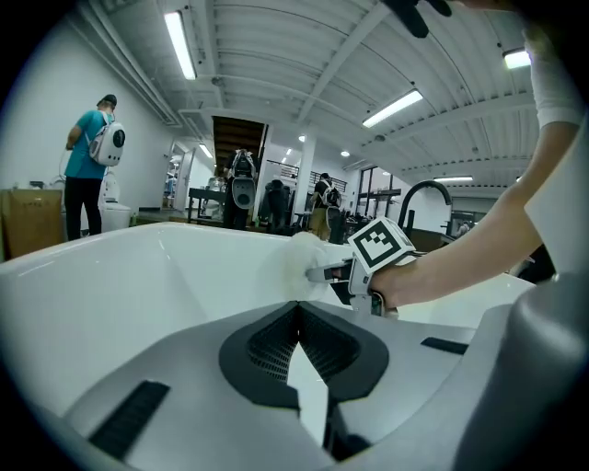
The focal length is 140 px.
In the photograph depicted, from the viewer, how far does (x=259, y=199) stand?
2.977 m

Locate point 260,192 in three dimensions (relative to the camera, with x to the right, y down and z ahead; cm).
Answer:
(-76.4, -94.1, 296.7)

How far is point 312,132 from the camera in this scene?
2.691m

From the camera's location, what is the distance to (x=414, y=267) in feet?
0.472

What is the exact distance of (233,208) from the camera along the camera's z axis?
1.988m

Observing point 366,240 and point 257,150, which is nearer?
point 366,240

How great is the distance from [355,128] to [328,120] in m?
0.631

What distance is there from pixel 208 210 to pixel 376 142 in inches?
168.19

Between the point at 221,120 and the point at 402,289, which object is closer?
the point at 402,289

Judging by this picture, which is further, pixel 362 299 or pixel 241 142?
pixel 241 142

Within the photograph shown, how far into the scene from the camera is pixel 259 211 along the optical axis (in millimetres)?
2946

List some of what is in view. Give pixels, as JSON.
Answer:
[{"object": "ribbed white ceiling", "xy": [276, 54]}]

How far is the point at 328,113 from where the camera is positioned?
2.222m

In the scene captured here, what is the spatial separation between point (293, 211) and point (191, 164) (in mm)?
3314

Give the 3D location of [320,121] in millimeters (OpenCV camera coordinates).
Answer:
(560, -2497, 2541)

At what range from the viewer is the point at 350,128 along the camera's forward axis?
253.1 cm

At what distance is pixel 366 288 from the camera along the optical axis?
0.176 m

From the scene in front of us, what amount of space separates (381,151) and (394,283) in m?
4.229
